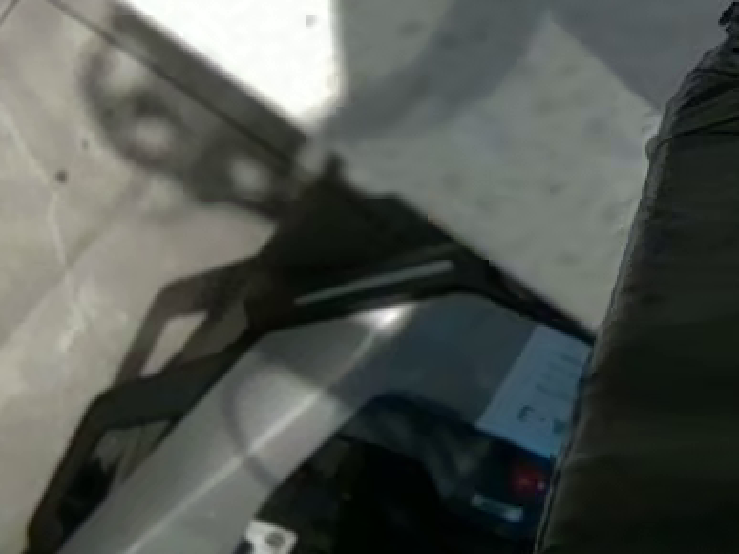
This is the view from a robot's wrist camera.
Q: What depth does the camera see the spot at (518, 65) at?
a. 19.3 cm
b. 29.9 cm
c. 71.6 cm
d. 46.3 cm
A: a
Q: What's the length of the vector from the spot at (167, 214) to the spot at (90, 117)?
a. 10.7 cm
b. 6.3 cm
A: a
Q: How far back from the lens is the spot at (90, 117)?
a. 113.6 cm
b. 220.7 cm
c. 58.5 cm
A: a
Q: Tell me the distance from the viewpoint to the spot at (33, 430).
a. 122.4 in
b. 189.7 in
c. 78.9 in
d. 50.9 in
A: d
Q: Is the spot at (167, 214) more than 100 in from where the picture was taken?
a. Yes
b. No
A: b
